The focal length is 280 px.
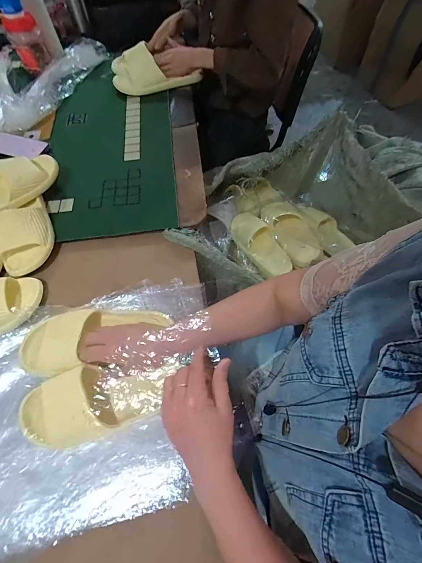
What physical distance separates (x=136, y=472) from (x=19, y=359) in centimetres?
26.3

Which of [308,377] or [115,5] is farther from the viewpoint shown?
[115,5]

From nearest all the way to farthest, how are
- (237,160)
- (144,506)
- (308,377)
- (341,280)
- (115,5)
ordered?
(308,377), (341,280), (144,506), (237,160), (115,5)

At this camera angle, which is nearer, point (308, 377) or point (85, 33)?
point (308, 377)

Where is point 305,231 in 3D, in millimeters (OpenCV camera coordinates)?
(260, -138, 783)

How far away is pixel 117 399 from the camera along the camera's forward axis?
404 mm

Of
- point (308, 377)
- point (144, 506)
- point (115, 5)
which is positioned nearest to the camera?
point (308, 377)

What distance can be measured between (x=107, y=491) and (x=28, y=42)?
1181 millimetres

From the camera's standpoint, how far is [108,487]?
1.316 feet

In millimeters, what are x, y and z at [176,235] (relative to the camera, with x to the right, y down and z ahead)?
(-71, -96, 592)

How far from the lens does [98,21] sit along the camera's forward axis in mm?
1028

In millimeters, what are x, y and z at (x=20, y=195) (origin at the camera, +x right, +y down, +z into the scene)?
(-405, -183, 605)

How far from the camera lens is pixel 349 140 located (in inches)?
28.81

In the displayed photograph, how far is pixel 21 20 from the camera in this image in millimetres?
816

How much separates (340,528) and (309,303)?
236 millimetres

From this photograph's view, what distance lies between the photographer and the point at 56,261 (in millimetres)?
594

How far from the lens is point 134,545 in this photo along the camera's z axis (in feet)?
1.58

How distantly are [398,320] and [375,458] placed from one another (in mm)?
111

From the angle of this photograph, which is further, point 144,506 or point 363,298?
point 144,506

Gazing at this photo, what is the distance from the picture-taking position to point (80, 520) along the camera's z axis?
0.38 metres

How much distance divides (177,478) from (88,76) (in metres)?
1.12

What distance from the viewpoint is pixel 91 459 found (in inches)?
16.45

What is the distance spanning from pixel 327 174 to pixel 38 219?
78.1cm
